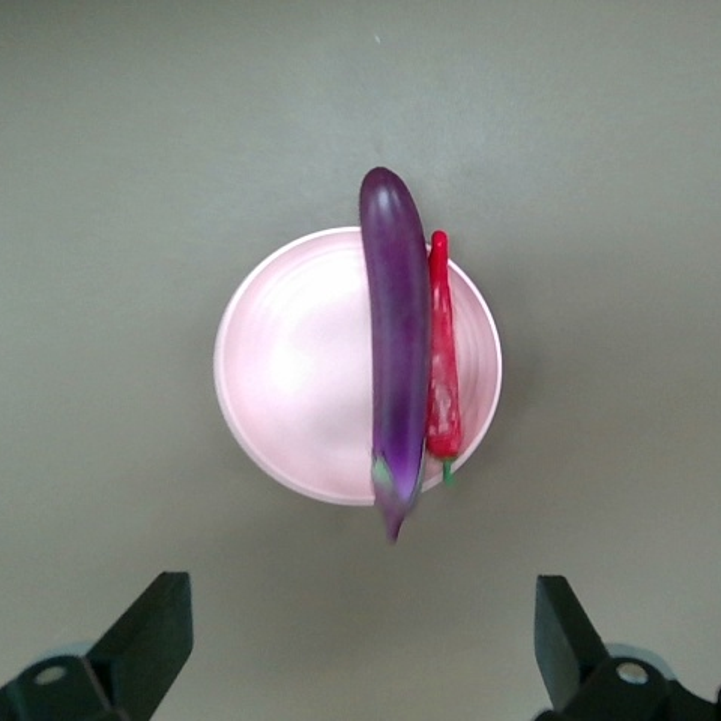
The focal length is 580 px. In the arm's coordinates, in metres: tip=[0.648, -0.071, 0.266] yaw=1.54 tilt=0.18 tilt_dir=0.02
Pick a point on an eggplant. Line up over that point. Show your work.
Eggplant: pixel (398, 338)
Going straight down, the gripper lands at: (383, 375)
Gap right in the image ≈ 0.010 m
Gap up in the image ≈ 0.024 m
Image right, in the arm's axes = (cos(yaw), sin(yaw)) = (cos(1.54), sin(1.54)) = (0.031, 1.000)
Image up, in the arm's axes = (-sin(yaw), cos(yaw)) = (-1.000, 0.031)
Move = gap right · image right + gap up · image up = 0.010 · (0.031, 1.000) + 0.024 · (-1.000, 0.031) = (-0.024, 0.011) m
Target = tip + move = (0.648, -0.071) + (-0.024, 0.011) = (0.624, -0.060) m
Distance to move = √((-0.024)² + 0.011²) = 0.026 m
Lined up to begin with (within 0.02 m)? 0.026 ≥ 0.02, so no
